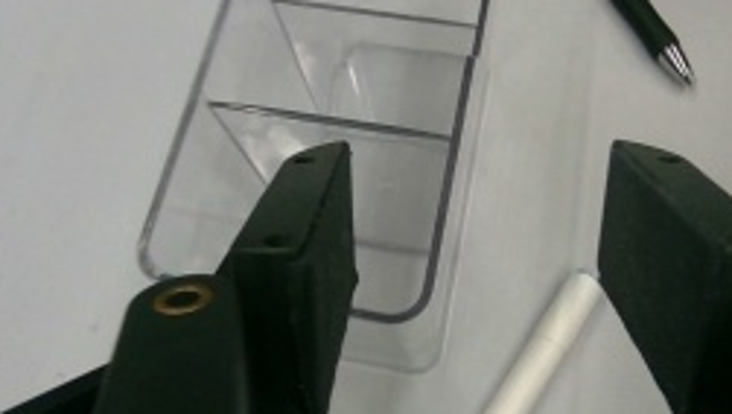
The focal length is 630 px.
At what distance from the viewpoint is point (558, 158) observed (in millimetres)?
238

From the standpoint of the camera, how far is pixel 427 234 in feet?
0.772

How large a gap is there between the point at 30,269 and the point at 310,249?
211mm

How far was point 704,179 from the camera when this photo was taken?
0.087 metres

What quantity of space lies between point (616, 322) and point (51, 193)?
22.3 centimetres

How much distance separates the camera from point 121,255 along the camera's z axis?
25.1cm

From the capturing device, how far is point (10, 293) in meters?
0.252

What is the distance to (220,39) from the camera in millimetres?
154

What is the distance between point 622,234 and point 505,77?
0.165 meters

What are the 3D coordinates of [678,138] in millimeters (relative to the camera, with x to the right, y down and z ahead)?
(121, -27, 234)

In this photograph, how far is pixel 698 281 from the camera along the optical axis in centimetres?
7.5

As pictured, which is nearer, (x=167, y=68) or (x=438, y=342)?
(x=438, y=342)

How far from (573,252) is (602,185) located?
29 mm

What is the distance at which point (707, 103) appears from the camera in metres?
0.237

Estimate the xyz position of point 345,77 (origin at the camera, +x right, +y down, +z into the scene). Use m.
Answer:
(-0.008, -0.053, 0.263)

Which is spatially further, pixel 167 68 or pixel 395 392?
pixel 167 68

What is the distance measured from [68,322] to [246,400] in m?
0.208

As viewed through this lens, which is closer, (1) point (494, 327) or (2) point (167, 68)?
(1) point (494, 327)

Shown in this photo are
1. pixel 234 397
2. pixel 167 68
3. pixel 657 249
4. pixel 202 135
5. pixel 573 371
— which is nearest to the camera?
pixel 234 397

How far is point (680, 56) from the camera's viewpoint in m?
0.240

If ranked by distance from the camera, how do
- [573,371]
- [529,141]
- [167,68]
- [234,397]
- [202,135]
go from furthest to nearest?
1. [167,68]
2. [529,141]
3. [573,371]
4. [202,135]
5. [234,397]

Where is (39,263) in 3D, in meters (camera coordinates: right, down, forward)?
(-0.124, 0.022, 0.255)

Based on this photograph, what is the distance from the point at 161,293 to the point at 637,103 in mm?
215
